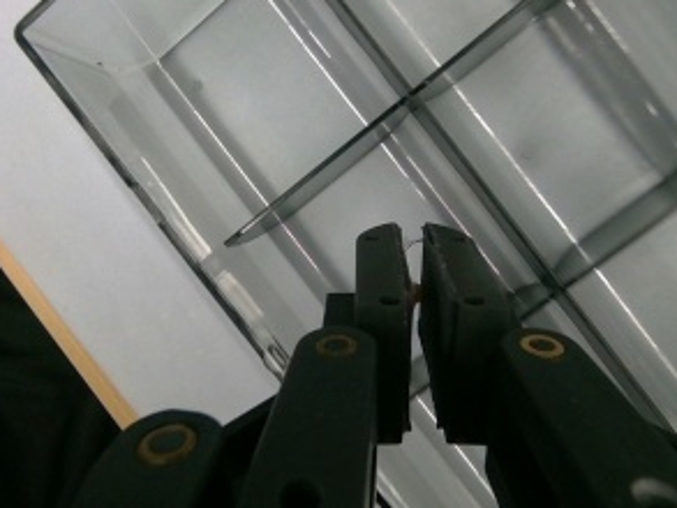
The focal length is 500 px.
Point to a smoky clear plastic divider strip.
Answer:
(373,130)

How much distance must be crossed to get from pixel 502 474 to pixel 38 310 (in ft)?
0.536

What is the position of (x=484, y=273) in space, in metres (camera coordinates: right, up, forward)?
(0.023, -0.003, 0.079)

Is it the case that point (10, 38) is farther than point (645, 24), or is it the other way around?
point (10, 38)

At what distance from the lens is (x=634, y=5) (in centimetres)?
12.6

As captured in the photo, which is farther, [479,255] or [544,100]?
[544,100]

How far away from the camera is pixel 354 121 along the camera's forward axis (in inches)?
5.58

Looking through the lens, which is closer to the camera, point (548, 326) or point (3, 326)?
point (548, 326)

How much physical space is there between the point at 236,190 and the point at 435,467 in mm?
102

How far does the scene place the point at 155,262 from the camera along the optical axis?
157 millimetres

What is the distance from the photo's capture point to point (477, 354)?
72 mm

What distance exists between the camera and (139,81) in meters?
0.149

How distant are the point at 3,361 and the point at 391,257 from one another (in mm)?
235

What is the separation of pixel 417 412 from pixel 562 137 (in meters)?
0.089

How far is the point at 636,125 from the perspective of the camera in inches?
5.10

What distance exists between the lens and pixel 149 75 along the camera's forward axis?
5.84 inches

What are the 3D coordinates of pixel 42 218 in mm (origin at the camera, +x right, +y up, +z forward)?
(-91, 11, 160)

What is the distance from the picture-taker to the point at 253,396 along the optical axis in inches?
6.19
